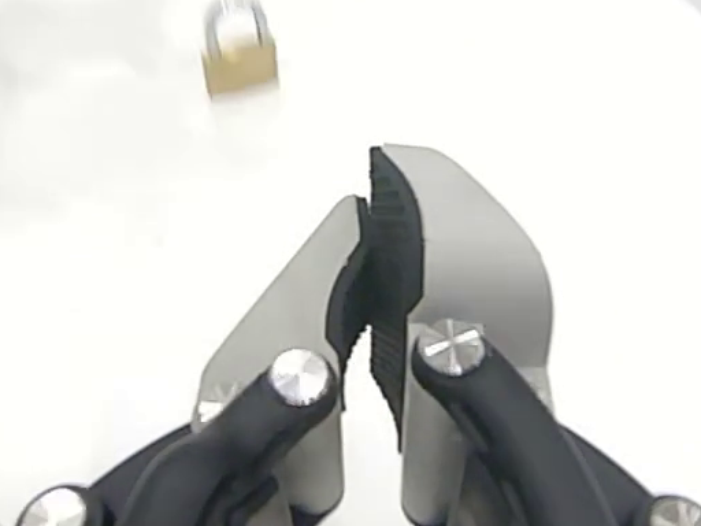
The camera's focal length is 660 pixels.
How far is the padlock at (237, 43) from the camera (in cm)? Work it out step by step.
True span ≈ 4.2 cm
Edges: (203, 49), (272, 37)
Apparent span = √((272 − 203)² + (49 − 37)²) = 70 px
Depth = focal length × true span ÷ apparent span = 660 × 4.2 ÷ 70 = 39.6 cm
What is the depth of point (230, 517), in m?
0.071
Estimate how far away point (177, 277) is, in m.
0.315
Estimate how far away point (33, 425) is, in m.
0.260
